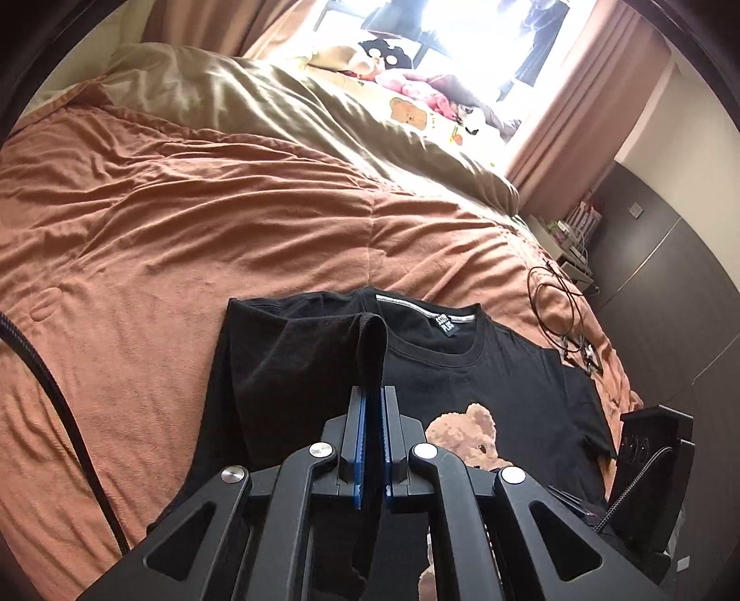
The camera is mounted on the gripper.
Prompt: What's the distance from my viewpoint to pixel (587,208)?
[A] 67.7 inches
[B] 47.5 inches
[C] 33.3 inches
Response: B

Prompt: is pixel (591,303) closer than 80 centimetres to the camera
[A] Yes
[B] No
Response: B

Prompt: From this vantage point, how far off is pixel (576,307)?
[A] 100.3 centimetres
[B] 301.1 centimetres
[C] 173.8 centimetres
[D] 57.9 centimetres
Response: D

